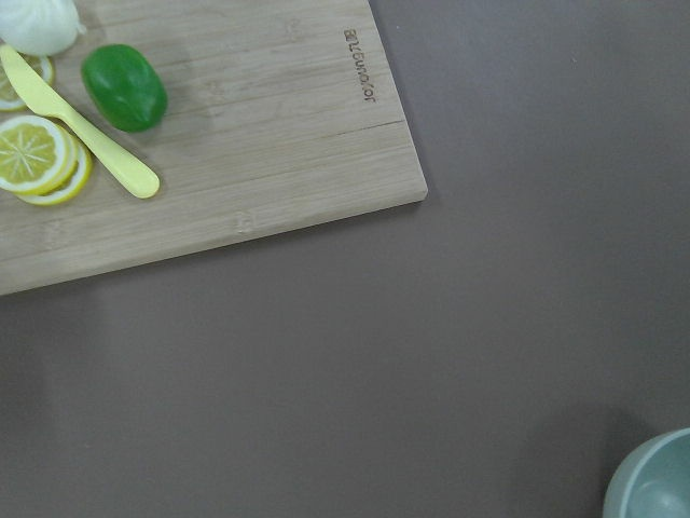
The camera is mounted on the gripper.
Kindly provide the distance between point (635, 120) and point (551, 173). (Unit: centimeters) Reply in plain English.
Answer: Somewhere around 9.8cm.
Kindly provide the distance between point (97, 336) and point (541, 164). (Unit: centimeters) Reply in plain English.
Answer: Somewhere around 36.8cm.
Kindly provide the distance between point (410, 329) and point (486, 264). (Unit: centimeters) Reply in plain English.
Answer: Somewhere around 8.0cm.
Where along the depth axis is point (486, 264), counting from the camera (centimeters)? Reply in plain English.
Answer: Depth: 39.0cm.
